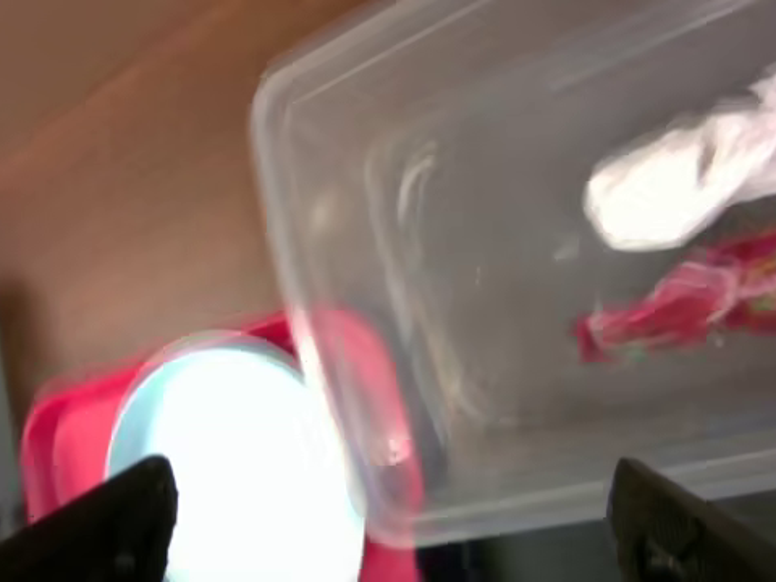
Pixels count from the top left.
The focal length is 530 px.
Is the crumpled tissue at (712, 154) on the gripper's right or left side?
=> right
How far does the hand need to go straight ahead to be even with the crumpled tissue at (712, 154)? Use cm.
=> About 13.0 cm along the axis.
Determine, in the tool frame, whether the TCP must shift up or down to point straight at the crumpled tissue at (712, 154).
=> Shift up.
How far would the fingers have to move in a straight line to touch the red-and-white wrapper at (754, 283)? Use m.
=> Looks like 0.197 m.
